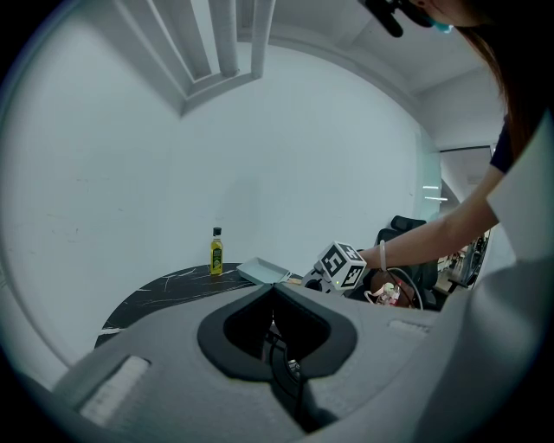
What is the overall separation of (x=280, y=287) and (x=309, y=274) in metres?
0.272

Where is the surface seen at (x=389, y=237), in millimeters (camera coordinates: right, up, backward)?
(1116, -173, -1031)

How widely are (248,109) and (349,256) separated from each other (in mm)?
1050

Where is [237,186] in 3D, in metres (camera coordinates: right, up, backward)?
(-0.244, 0.221, -0.830)

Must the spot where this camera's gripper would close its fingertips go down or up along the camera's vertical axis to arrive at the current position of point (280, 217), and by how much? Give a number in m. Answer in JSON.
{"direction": "up", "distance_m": 0.069}

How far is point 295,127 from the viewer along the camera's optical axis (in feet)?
2.687

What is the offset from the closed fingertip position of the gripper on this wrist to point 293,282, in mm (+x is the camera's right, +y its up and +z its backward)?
(69, -199, -382)

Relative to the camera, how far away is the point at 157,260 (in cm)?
65.5

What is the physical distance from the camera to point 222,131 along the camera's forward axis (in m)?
0.753

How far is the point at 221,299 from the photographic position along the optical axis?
7.5cm

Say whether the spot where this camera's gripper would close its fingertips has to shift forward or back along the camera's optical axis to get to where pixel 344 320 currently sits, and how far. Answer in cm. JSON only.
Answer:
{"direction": "back", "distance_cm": 5.8}

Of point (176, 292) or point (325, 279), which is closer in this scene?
point (325, 279)

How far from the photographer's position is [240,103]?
0.734m

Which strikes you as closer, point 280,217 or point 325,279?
point 325,279

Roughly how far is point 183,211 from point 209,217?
195 millimetres

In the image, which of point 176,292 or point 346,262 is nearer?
point 346,262

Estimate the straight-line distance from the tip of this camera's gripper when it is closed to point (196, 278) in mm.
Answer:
529

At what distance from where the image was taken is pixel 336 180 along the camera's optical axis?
92.9 cm

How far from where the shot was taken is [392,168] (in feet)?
3.345

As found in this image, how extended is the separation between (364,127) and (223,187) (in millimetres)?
1320

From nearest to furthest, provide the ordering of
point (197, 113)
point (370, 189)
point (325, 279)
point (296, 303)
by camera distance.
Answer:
1. point (296, 303)
2. point (325, 279)
3. point (197, 113)
4. point (370, 189)

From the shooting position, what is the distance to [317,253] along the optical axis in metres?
1.004

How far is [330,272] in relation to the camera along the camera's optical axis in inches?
10.43

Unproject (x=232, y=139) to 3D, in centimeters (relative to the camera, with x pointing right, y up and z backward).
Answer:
(-28.2, 53.7, -77.3)

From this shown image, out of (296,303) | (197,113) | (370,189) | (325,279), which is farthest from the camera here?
(370,189)

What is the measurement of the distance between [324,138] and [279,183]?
505 mm

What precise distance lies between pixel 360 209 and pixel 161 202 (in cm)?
151.3
